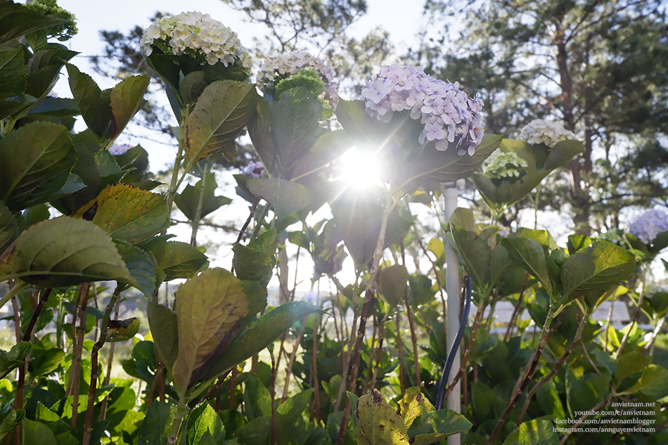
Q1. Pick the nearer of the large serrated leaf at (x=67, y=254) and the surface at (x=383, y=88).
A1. the large serrated leaf at (x=67, y=254)

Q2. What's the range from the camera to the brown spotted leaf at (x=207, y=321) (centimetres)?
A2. approximately 57.3 centimetres

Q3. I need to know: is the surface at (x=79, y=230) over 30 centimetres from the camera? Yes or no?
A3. yes

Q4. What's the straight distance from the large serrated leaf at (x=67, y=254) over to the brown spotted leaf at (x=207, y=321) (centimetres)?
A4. approximately 15.9 centimetres

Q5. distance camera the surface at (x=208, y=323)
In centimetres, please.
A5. approximately 57.5 centimetres

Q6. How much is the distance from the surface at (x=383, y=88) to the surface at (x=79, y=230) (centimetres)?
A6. approximately 51.0 centimetres

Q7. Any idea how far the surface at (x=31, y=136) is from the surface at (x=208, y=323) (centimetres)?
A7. approximately 27.5 centimetres

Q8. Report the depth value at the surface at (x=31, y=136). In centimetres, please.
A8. approximately 55.0 centimetres

